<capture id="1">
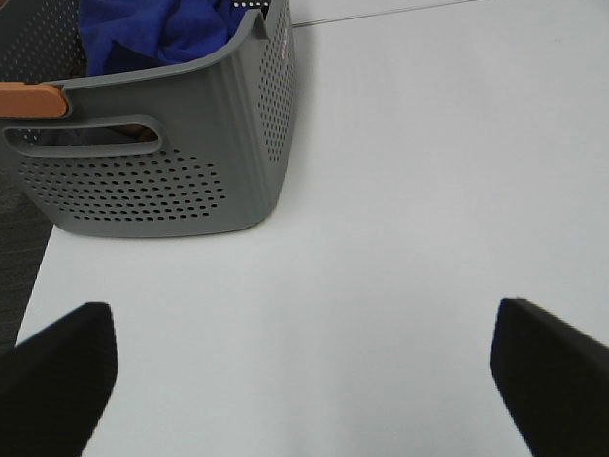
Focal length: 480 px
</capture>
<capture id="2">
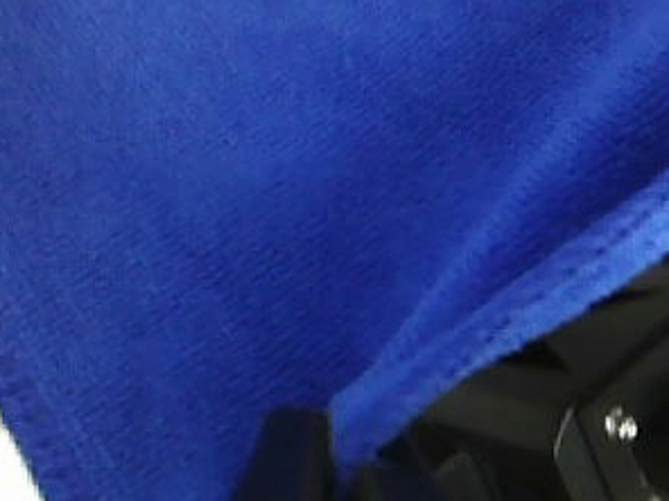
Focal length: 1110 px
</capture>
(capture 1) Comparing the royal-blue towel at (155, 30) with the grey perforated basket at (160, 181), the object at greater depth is the royal-blue towel.
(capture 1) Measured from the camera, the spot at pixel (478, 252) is 17 in away.
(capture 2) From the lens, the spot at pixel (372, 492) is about 4 in away.
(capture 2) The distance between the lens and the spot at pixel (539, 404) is 14 in.
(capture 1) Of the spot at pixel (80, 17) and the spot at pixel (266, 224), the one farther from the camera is the spot at pixel (80, 17).
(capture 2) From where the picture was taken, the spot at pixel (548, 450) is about 13 in away.
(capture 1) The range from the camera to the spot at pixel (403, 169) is 19 in.
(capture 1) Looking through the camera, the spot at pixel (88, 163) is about 15 in away.
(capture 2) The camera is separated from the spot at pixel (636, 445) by 13 in.
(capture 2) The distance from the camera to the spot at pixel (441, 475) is 16 in.
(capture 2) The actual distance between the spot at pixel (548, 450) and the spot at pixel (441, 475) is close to 3 in.
